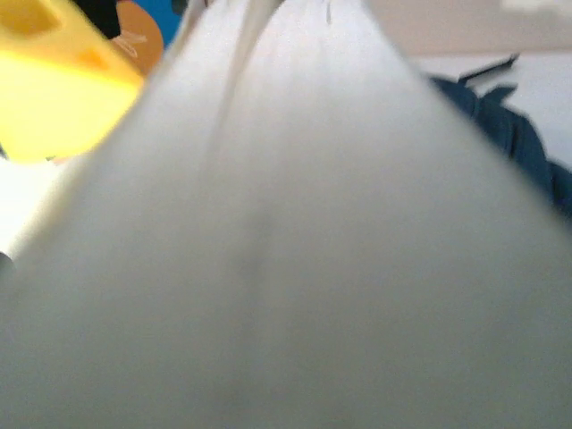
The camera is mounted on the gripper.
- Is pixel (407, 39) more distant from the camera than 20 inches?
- Yep
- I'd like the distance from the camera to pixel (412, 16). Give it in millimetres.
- 640 millimetres
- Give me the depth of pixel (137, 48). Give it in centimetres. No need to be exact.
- 66 centimetres
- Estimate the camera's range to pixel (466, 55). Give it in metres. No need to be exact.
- 0.60 metres
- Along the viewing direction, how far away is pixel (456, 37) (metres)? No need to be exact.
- 0.60 metres
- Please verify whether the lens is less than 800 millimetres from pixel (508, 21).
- Yep
